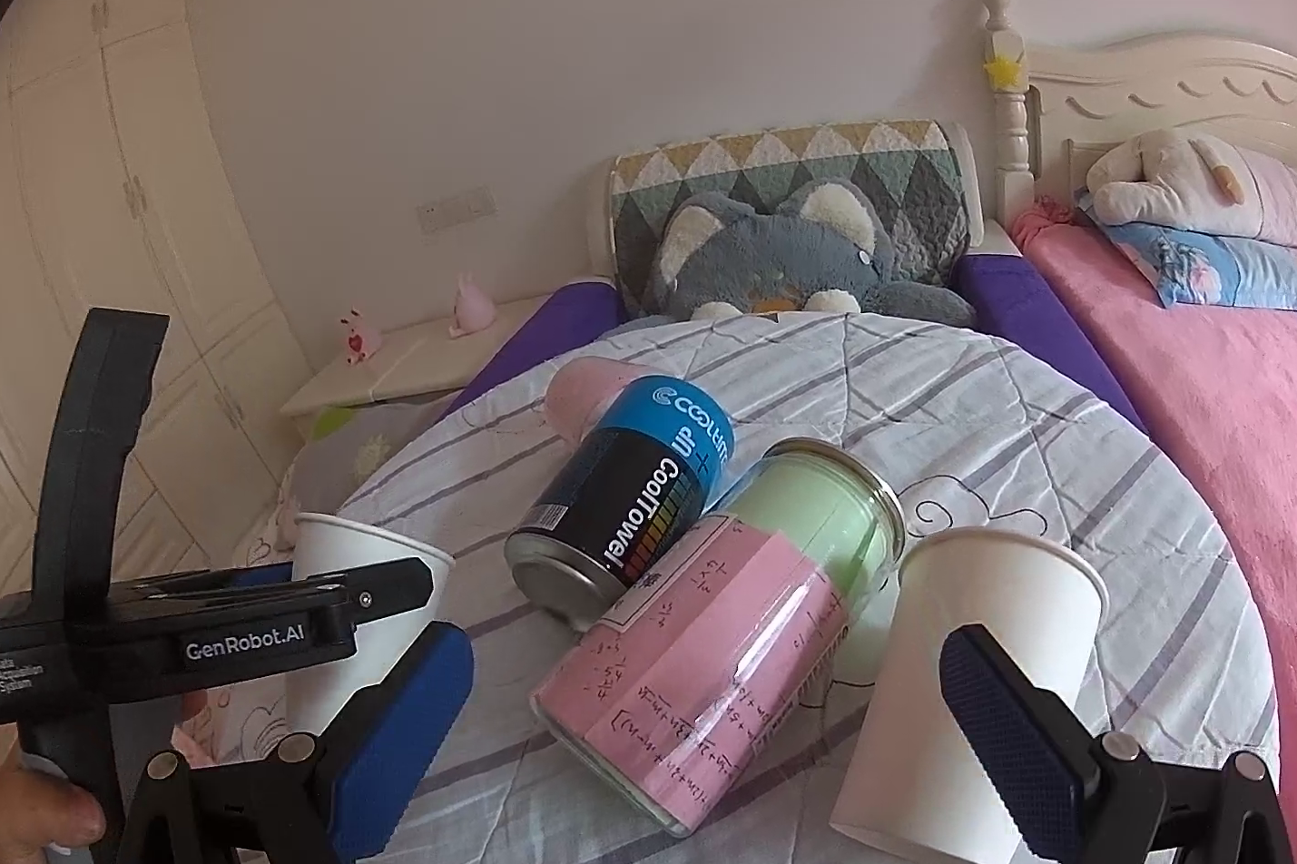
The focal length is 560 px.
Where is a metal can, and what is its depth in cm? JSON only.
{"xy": [645, 468], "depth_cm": 22.7}
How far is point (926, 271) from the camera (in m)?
0.872
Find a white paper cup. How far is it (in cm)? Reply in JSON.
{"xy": [918, 796], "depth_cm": 10.9}
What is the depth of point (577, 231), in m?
1.222
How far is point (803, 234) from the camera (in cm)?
82.2
